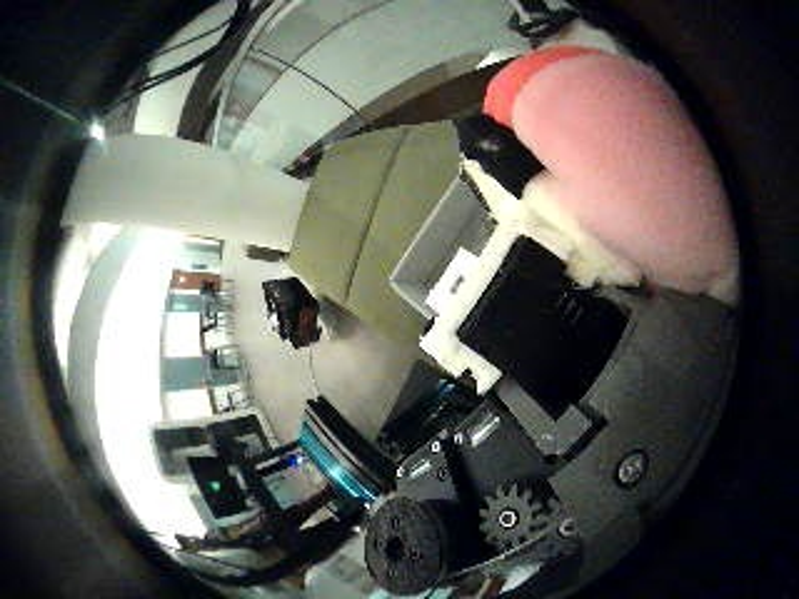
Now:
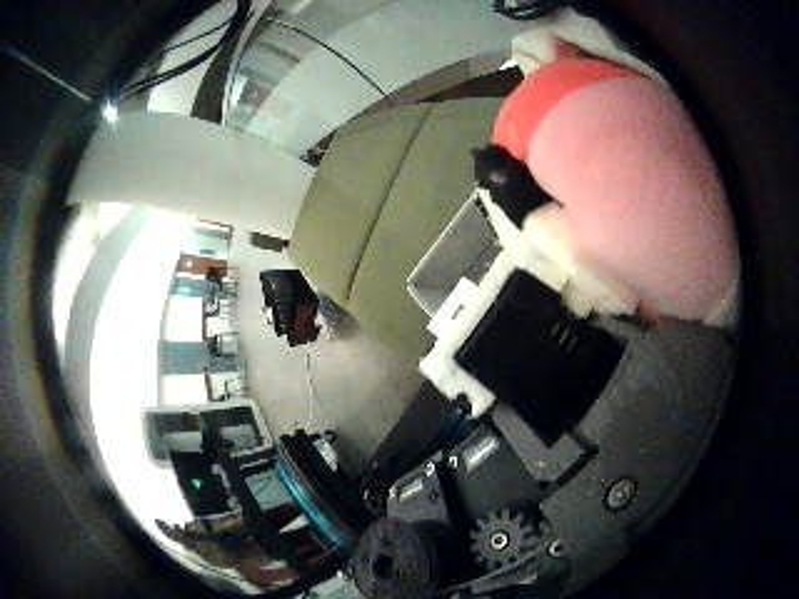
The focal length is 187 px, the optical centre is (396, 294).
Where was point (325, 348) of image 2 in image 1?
[327, 348]
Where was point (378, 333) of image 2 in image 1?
[376, 329]
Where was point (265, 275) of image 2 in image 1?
[268, 285]
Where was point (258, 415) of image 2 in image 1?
[263, 422]
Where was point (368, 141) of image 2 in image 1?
[356, 163]
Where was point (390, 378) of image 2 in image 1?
[388, 371]
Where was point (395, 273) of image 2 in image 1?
[385, 276]
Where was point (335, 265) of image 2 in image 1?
[335, 272]
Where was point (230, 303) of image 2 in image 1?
[227, 316]
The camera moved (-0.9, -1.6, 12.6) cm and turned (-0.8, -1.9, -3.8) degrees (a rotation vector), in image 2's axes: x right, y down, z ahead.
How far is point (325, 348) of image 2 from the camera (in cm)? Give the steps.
In image 1: (327, 348)
Lens distortion: small
With the camera's turn undone = (327, 348) rotated by (0.8, 1.9, 3.8) degrees = (331, 340)
Shift in y = 340 − 348 = -8 px, too small to triangulate
Estimated depth ≈ 135.7 cm
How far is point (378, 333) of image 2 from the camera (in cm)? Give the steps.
In image 1: (376, 329)
Lens distortion: small
With the camera's turn undone = (376, 329) rotated by (0.8, 1.9, 3.8) degrees = (380, 325)
Shift in y = 325 − 333 = -8 px, too small to triangulate
Estimated depth ≈ 47.0 cm
